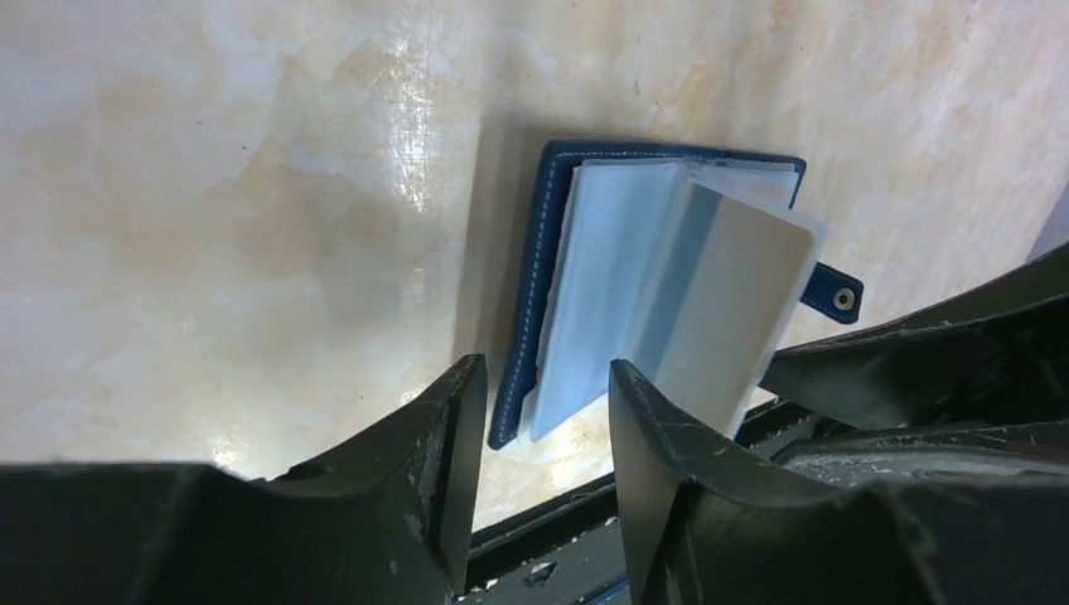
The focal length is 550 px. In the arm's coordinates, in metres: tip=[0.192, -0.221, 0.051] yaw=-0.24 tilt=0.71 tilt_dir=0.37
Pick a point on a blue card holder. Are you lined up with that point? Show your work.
Blue card holder: pixel (833, 289)
Where the gripper would land if lowered vertically: (473, 315)
Offset right in the image: about 0.151 m
Offset up in the image: about -0.017 m, ignoring height (the point only appears above the landing spot because of the viewpoint)
Image right, in the arm's axes = (cos(yaw), sin(yaw)) = (cos(-0.24), sin(-0.24)) = (0.971, -0.238)
Image up, in the arm's axes = (-sin(yaw), cos(yaw)) = (0.238, 0.971)
Move = offset right * image right + offset up * image up = 0.151 * (0.971, -0.238) + (-0.017) * (0.238, 0.971) = (0.143, -0.052) m
Goal = tip + move = (0.192, -0.221) + (0.143, -0.052) = (0.335, -0.273) m
Length of the move = sqrt(0.143^2 + (-0.052)^2) = 0.152 m
Lined up (within 0.02 m)? 0.152 >= 0.02, so no
